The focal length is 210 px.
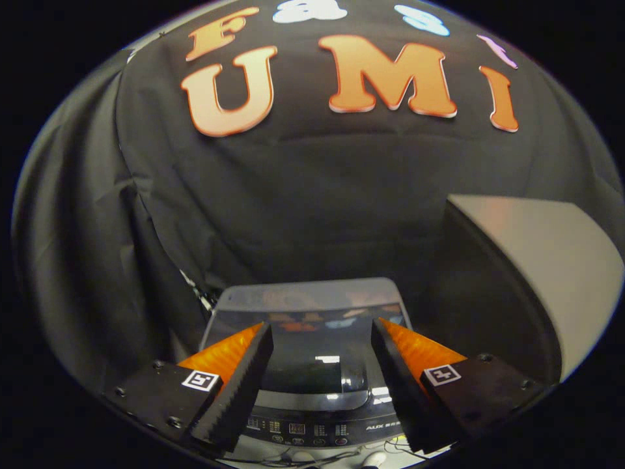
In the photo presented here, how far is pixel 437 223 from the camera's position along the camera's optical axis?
49.0cm

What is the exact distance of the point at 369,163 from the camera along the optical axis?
43.0 cm

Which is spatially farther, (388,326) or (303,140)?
(303,140)

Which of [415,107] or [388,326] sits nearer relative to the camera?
[388,326]

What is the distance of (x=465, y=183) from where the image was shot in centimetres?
42.2

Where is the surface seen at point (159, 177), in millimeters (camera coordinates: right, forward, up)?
(-462, 479, 197)

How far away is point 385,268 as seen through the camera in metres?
0.58

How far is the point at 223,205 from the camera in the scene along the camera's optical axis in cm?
52.1

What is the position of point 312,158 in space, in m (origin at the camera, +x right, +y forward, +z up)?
(0.000, 0.436, 0.192)

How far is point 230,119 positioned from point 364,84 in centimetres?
31.9

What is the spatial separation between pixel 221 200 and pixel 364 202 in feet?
1.20

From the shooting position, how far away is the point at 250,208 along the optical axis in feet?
1.71

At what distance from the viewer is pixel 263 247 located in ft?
1.91

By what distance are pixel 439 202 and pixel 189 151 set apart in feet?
2.19

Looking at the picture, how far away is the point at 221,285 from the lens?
0.69 m

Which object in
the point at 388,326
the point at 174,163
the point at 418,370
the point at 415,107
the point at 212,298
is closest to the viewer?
the point at 418,370

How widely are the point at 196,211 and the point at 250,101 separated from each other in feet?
1.23
